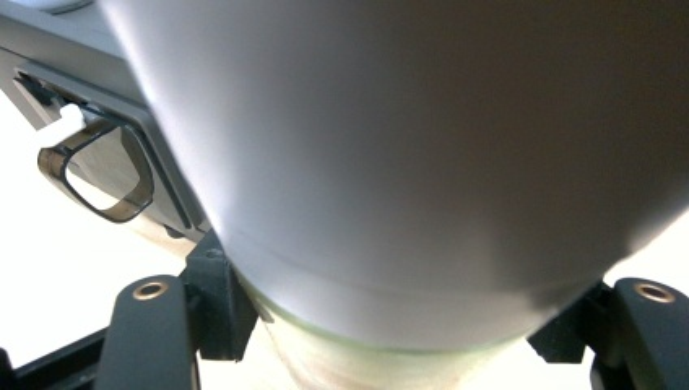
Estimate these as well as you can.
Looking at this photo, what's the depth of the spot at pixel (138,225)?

9.5 in.

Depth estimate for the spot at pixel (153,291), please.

2.6 in.

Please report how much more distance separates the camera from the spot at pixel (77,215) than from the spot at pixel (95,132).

3.6 in.

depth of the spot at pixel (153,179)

6.9 in.

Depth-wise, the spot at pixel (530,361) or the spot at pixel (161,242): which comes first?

The spot at pixel (530,361).

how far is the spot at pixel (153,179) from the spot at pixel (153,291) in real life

5.0 in.

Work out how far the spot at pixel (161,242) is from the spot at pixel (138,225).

1.0 in.

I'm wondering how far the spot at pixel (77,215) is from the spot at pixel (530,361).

12.0 in.

